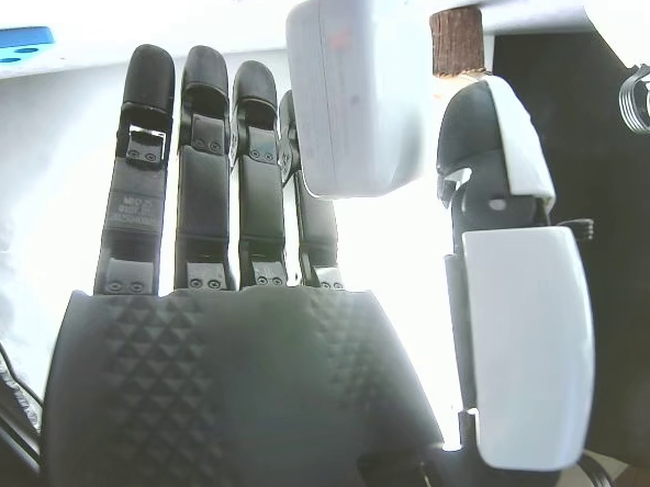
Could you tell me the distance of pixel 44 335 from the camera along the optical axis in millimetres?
361

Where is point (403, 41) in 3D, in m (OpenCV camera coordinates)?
(0.021, -0.054, 0.095)

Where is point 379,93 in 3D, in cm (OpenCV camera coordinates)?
(1.4, -3.8, 9.1)

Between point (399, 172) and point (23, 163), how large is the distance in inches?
15.22

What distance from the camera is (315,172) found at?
3.96 inches

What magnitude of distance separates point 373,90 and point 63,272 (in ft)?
1.297

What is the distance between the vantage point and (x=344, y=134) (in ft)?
0.316

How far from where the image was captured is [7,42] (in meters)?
0.186

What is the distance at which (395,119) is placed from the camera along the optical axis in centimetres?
9.7

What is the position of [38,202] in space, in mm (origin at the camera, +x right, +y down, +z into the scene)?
(-281, -41, 338)

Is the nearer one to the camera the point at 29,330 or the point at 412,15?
the point at 412,15

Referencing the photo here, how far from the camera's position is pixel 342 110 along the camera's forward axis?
9.5 centimetres

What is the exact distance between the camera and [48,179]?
337mm

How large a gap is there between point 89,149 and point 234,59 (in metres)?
0.174

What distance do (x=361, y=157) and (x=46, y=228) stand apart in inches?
15.02

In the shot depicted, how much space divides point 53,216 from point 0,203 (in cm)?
4.7

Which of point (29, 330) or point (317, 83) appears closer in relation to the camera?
point (317, 83)

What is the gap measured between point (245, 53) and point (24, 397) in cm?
44.8

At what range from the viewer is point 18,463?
0.356 meters

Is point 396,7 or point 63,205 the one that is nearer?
point 396,7

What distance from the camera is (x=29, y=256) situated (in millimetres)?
344
